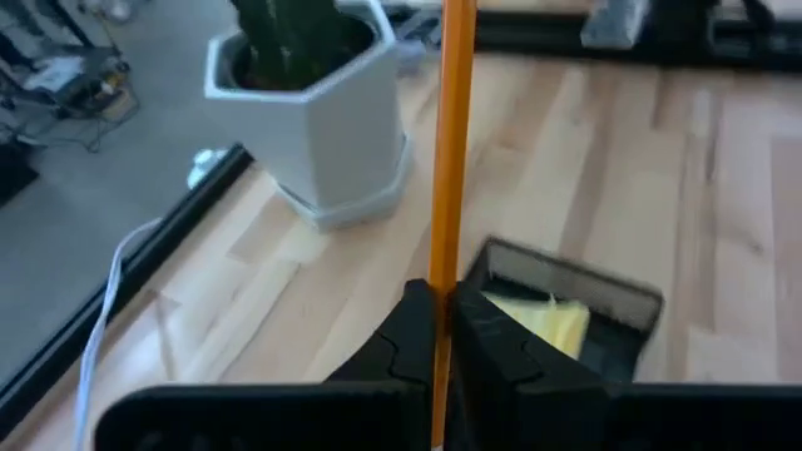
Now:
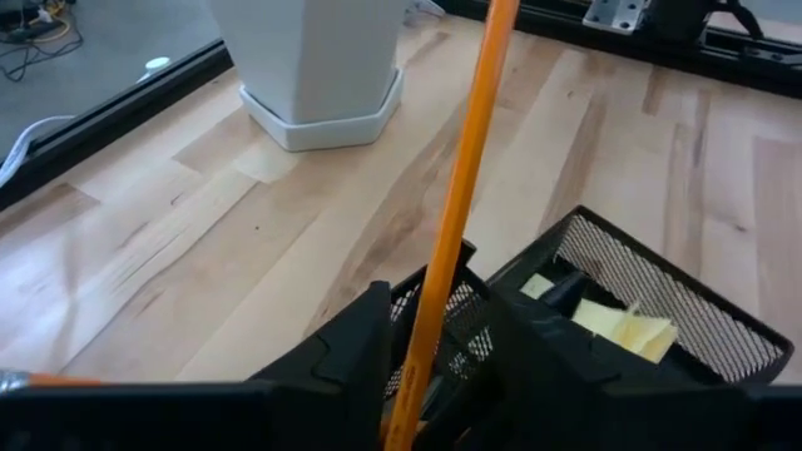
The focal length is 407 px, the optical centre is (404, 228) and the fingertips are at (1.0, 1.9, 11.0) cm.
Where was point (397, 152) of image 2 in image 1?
[414, 216]
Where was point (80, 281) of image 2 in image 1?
[177, 375]
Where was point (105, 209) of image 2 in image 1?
[184, 309]
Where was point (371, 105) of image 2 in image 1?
[386, 179]
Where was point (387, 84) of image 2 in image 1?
[397, 153]
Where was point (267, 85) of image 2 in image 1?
[292, 182]
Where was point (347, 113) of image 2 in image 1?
[365, 191]
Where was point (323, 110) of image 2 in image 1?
[344, 194]
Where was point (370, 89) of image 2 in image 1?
[381, 164]
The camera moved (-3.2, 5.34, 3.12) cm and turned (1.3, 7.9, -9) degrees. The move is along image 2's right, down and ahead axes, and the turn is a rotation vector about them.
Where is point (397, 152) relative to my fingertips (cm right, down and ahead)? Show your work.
In image 1: (414, 216)
Lens distortion: small
Corrected for the turn = (414, 216) rotated by (-1.3, -7.9, 9) degrees = (359, 222)
Disparity in y = 222 - 152 = 70 px
Pixels from centre = 222 - 228 = -6 px
Depth = (focal length * move down - pixels from centre * move ahead) / disparity = (407 * 5.34 - (-6) * 3.12) / 70 = (2173.38 - (-18.72)) / 70 = 2192.1 / 70 = 31.3 cm
Right of the camera = (x - centre x) * depth / focal length = (397 - 404) * 31.3 / 407 = -0.5 cm
Down from the camera = (y - centre y) * depth / focal length = (152 - 228) * 31.3 / 407 = -5.8 cm
From the fingertips = (right, down, depth) - fingertips = (-0.5, -5.8, 31.3) - (1.0, 1.9, 11.0) = (-1.5, -7.7, 20.3) cm
Between the fingers? no
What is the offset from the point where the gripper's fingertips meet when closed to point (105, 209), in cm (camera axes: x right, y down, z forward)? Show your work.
In image 1: (184, 309)
Lens distortion: small
Corrected for the turn = (184, 309) rotated by (-1.3, -7.9, 9) degrees = (92, 283)
Disparity in y = 283 - 209 = 74 px
Pixels from centre = 283 - 228 = 55 px
Depth = (focal length * move down - pixels from centre * move ahead) / disparity = (407 * 5.34 - 55 * 3.12) / 74 = (2173.38 - 171.6) / 74 = 2001.78 / 74 = 27.1 cm
Right of the camera ~ -20.2 cm
Down from the camera ~ -1.3 cm
From the fingertips = (right, down, depth) - fingertips = (-20.2, -1.3, 27.1) - (1.0, 1.9, 11.0) = (-21.2, -3.2, 16.1) cm
Between the fingers? no
